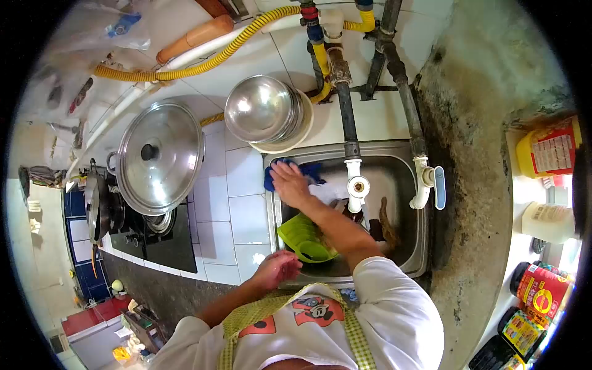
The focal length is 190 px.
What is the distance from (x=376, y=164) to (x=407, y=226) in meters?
0.242

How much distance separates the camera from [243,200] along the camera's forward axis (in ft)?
1.866

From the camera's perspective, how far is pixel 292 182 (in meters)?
0.510

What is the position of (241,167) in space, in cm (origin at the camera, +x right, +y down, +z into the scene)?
(-17.5, -7.7, 57.4)

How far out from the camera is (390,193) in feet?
2.011

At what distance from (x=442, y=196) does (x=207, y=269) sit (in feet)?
2.374

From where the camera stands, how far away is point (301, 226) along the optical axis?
1.928 ft

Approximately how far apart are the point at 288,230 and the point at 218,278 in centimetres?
33.8

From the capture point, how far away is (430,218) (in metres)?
0.462

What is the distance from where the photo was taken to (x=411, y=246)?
550 millimetres

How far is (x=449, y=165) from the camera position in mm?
352

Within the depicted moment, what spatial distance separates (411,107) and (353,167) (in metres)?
0.143

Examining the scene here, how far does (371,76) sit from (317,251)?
53.9cm

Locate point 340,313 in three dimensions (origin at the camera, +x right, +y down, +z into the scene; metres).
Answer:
(0.061, 0.173, 0.224)

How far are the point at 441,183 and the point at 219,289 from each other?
45.3 cm

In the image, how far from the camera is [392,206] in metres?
0.610

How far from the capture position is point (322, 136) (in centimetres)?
53.2

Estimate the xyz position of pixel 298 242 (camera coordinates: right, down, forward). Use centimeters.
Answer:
(0.2, 14.5, 53.0)
